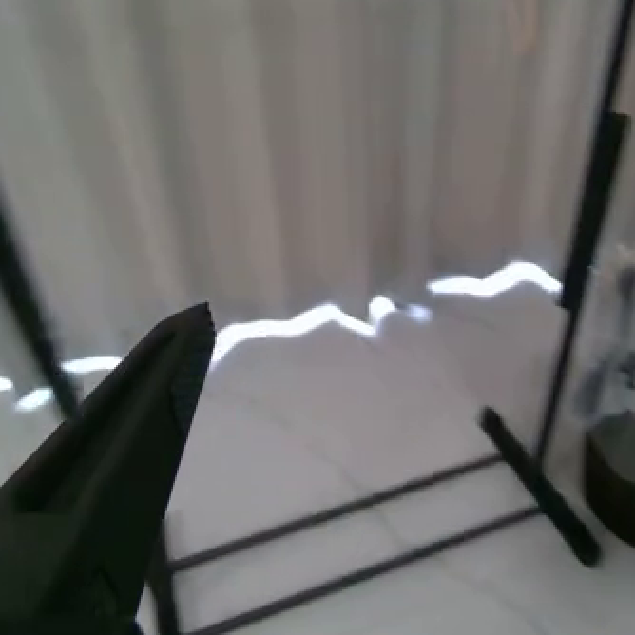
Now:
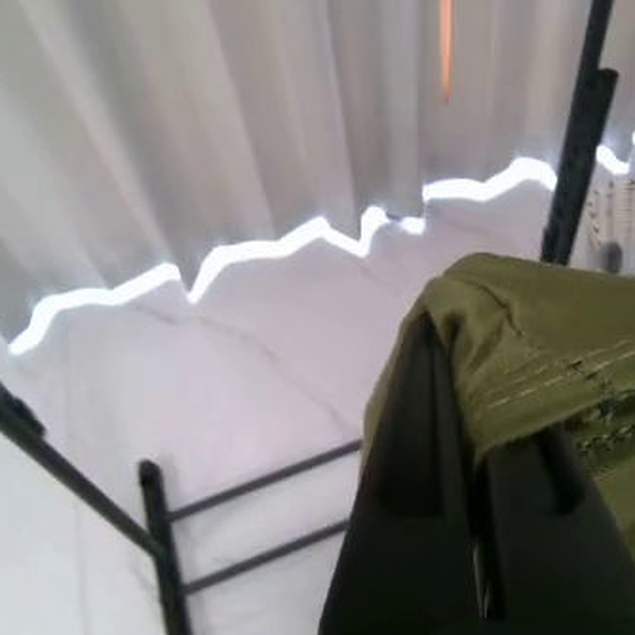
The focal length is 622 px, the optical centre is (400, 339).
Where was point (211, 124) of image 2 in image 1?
[246, 201]
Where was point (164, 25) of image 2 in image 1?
[219, 109]
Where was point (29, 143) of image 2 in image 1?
[80, 202]
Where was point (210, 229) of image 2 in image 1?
[228, 302]
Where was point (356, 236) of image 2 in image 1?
[366, 321]
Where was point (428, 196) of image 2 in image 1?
[433, 289]
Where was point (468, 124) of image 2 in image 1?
[472, 224]
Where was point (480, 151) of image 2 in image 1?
[481, 250]
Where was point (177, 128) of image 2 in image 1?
[215, 202]
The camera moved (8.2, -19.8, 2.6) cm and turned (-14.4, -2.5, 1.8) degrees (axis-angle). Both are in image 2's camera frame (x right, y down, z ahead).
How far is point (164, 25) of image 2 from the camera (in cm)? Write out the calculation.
In image 1: (219, 109)
Lens distortion: small
Without the rotation = (219, 109) rotated by (14.4, 2.5, -1.8) degrees = (215, -80)
Parallax in y = -80 − 25 = -105 px
Pixels from centre = -80 − 339 = -419 px
Depth = (focal length × move down − pixels from centre × move ahead) / parallax = (622 × (-19.8) − (-419) × 2.6) / (-105) = (-12315.6 − (-1089.4)) / (-105) = -11226.2 / (-105) = 106.9 cm
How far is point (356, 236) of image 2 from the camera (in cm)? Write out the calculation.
In image 1: (366, 321)
Lens distortion: small
Without the rotation = (366, 321) rotated by (14.4, 2.5, -1.8) degrees = (389, 161)
Parallax in y = 161 − 236 = -75 px
Pixels from centre = 161 − 339 = -178 px
Depth = (focal length × move down − pixels from centre × move ahead) / parallax = (622 × (-19.8) − (-178) × 2.6) / (-75) = (-12315.6 − (-462.8)) / (-75) = -11852.8 / (-75) = 158.0 cm
